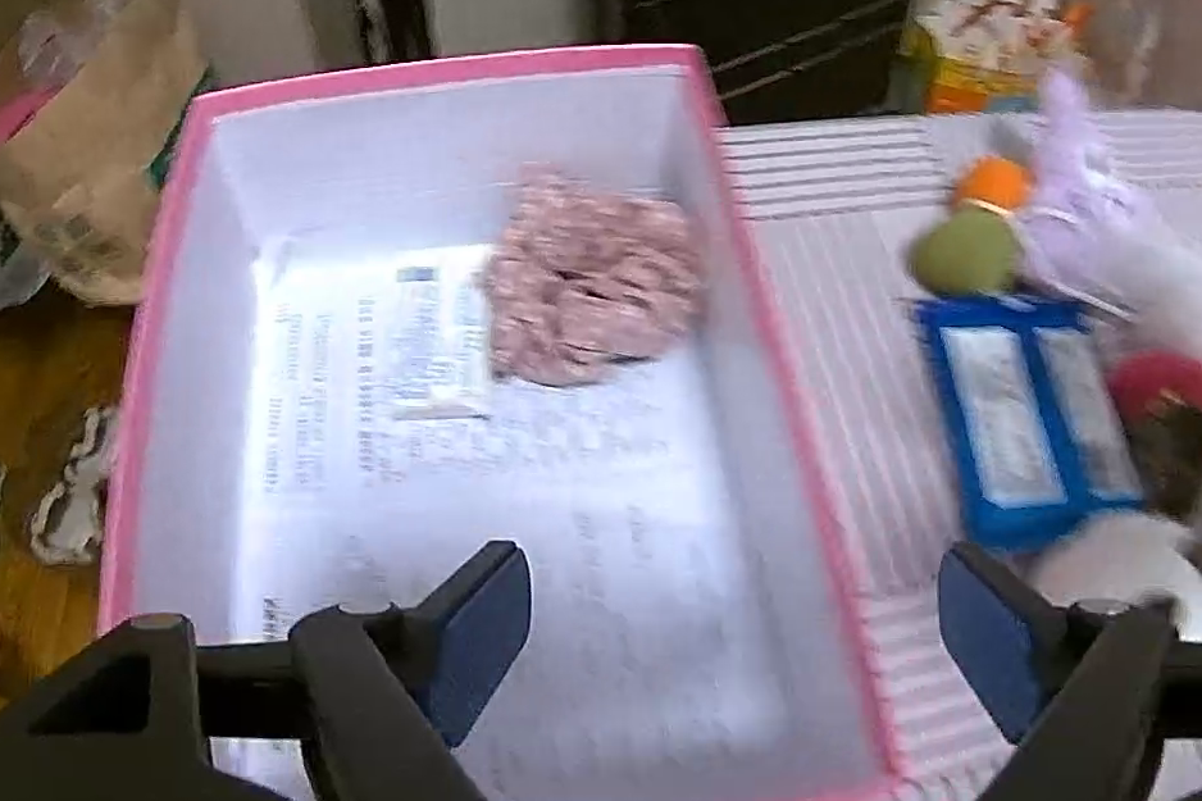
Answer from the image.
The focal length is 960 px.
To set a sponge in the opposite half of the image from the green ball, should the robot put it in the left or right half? left
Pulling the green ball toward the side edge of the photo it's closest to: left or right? right
